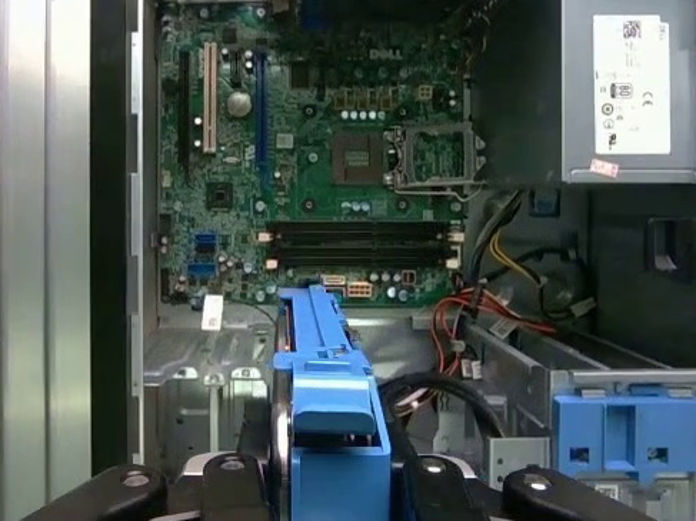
What does the white printed sticker at (630, 43) measure lengthwise? Answer: around 7.8 cm
Which has the larger depth value, the motherboard or the white printed sticker at (630, 43)? Answer: the motherboard
The white printed sticker at (630, 43): how wide? Answer: around 4.2 cm
